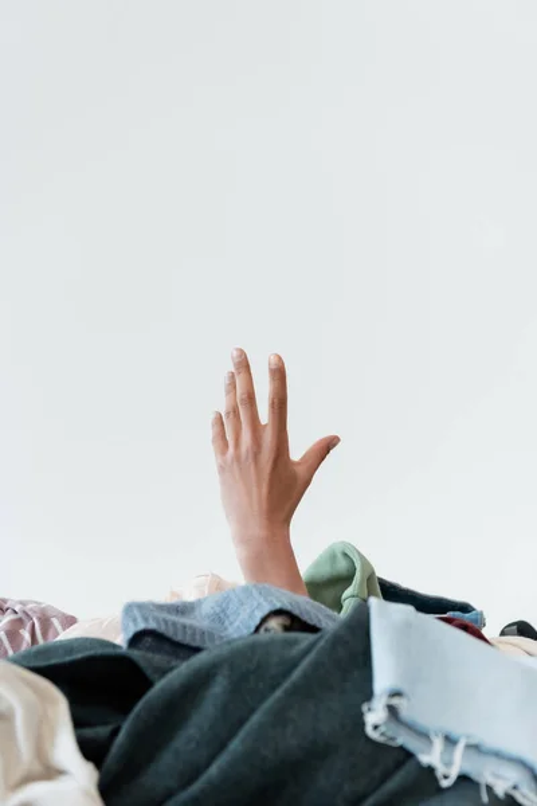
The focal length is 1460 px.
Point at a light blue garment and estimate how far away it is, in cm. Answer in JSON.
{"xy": [219, 614], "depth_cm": 141.4}
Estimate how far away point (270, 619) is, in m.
1.382
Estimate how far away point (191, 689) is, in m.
1.259
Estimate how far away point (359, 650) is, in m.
1.267
